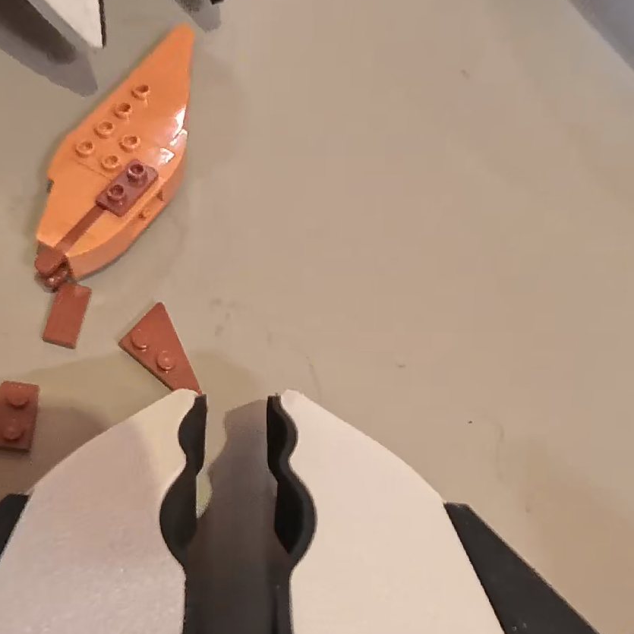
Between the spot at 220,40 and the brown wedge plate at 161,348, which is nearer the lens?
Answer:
the brown wedge plate at 161,348
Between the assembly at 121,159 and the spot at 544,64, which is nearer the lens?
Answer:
the assembly at 121,159
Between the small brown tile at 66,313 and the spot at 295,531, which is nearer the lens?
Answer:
the spot at 295,531
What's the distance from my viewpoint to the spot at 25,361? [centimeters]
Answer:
14.0 cm
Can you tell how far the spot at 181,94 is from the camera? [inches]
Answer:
6.9 in
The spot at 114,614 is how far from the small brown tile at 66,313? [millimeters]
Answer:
95 mm
